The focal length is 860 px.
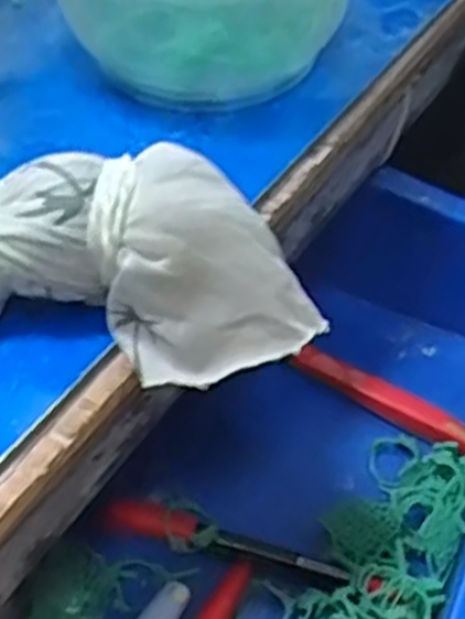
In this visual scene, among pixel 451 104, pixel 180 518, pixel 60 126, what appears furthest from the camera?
pixel 451 104

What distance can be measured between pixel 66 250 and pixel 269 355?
0.067 m

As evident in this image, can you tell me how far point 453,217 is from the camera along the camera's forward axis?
0.401 m

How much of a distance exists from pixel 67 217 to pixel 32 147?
96mm

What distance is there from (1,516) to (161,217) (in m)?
0.091

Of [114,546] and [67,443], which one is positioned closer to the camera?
[67,443]

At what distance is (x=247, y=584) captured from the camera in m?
0.352

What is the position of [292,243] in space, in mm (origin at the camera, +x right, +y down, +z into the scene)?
(24, -25, 350)

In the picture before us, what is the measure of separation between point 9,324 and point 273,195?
4.13 inches

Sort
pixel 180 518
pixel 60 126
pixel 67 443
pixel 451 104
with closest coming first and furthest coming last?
pixel 67 443, pixel 60 126, pixel 180 518, pixel 451 104

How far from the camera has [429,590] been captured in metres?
0.345

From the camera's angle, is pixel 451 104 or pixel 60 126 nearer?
pixel 60 126

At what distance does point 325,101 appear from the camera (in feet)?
1.132

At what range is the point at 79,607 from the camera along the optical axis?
1.133 feet

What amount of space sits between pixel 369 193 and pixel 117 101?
5.20 inches

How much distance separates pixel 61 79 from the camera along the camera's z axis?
0.352 m

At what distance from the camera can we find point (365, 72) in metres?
0.356

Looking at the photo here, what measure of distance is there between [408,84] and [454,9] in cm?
3.9

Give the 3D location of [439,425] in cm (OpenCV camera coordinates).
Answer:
(9.7, 5.5, 40.0)

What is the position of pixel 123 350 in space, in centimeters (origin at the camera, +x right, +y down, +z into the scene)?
(-3.2, 1.3, 26.0)

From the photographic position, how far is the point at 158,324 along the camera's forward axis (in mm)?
255

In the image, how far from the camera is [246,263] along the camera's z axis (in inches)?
9.98

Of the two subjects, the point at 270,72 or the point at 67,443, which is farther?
the point at 270,72
